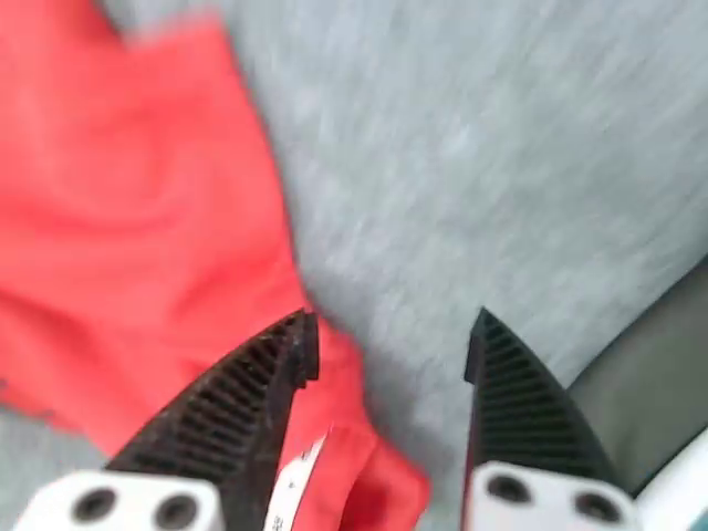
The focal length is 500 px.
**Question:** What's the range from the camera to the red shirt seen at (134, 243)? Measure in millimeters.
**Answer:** It's roughly 184 mm from the lens.

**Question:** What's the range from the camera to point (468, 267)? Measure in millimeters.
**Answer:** It's roughly 185 mm from the lens.

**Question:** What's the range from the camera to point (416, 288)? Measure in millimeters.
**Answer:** It's roughly 189 mm from the lens.

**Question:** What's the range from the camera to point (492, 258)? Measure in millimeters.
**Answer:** It's roughly 183 mm from the lens.

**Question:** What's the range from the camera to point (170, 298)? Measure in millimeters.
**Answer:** It's roughly 189 mm from the lens.

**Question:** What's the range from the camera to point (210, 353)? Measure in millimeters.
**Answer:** It's roughly 201 mm from the lens.

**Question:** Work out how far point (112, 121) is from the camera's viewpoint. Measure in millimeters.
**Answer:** Approximately 165 mm.

